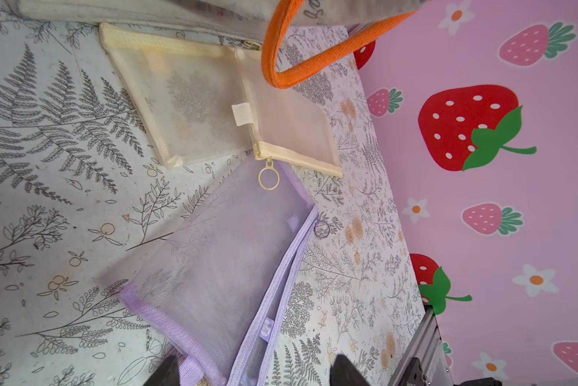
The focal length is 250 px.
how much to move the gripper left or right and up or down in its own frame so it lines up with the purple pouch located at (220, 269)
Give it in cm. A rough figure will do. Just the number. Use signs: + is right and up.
-4, -5
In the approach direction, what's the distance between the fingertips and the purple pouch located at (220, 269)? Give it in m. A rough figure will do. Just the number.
0.13
